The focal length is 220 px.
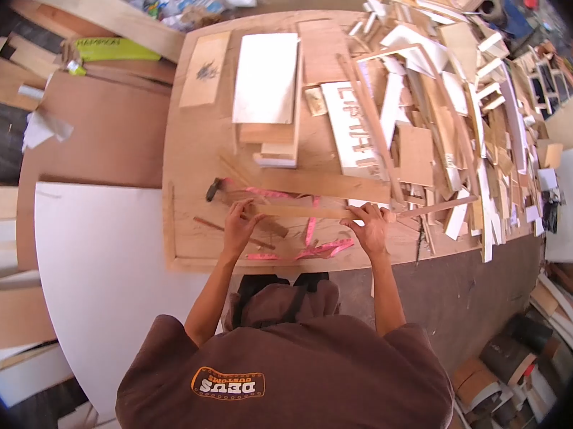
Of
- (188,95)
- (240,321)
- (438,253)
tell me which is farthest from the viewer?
(188,95)

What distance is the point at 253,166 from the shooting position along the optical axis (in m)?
0.734

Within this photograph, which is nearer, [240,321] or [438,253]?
[240,321]

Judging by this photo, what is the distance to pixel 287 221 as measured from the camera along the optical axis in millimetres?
724

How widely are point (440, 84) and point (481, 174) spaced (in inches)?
15.16

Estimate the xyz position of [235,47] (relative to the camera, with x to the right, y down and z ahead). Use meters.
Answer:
(-0.219, -0.727, 0.735)

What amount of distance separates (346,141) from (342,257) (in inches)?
15.05

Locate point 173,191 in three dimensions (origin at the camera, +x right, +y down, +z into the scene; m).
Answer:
(-0.426, -0.086, 0.749)

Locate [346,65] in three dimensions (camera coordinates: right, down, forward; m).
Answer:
(0.233, -0.559, 0.669)

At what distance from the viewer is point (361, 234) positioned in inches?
20.82

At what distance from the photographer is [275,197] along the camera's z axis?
724 mm

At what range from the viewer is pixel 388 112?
26.12 inches

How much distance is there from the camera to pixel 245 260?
0.737 m

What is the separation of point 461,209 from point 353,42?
82.4cm

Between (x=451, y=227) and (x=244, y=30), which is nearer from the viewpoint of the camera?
(x=451, y=227)

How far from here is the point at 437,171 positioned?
61.6 cm

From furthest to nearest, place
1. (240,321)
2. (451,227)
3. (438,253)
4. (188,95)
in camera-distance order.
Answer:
(188,95), (438,253), (451,227), (240,321)

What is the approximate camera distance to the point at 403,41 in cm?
57.2

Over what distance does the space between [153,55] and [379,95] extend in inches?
60.76

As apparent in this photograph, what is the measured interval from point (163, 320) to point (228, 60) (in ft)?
3.112

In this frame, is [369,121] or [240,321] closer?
[240,321]

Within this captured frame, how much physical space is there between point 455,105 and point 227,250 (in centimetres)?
88.5

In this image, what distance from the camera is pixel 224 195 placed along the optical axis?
0.728m
